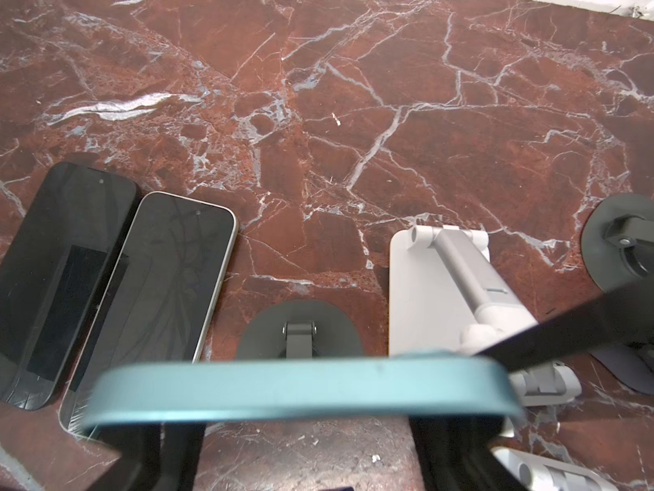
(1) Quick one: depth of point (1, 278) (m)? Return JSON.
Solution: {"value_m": 0.169}
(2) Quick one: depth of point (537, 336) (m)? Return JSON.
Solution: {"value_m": 0.060}
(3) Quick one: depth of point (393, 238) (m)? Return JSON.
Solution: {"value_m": 0.190}
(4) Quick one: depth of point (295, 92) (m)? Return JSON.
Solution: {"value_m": 0.224}
